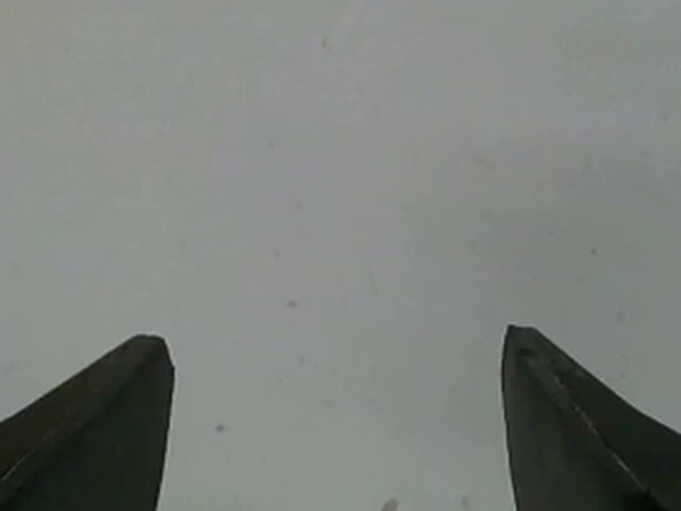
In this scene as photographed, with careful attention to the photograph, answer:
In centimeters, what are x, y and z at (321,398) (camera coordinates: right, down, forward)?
(-0.6, 4.6, 30.9)

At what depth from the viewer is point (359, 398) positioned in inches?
11.89

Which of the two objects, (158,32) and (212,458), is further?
(158,32)

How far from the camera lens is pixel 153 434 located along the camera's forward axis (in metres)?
0.137

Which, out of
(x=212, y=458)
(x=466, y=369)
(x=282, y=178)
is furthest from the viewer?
(x=282, y=178)

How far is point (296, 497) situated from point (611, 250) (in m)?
0.123

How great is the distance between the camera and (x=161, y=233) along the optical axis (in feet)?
1.207

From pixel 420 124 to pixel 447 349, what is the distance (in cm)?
7.9

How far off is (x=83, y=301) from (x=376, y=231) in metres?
0.129

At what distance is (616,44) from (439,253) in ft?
0.279

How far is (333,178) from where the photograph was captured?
0.334m

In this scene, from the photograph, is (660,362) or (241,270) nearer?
(660,362)

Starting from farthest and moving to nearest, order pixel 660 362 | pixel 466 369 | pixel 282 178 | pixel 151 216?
pixel 151 216 → pixel 282 178 → pixel 466 369 → pixel 660 362

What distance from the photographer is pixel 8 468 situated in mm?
92

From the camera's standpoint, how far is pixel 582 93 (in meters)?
0.294

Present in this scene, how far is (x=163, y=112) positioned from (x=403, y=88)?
10.9 cm

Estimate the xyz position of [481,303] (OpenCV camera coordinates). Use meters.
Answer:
(0.043, 0.015, 0.292)

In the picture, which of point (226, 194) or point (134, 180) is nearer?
point (226, 194)

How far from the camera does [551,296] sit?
11.07 inches

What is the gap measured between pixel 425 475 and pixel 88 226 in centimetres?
18.2

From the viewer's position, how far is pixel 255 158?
0.355 m

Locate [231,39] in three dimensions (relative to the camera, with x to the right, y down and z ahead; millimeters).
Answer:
(-43, -86, 380)

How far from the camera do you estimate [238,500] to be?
31.3cm
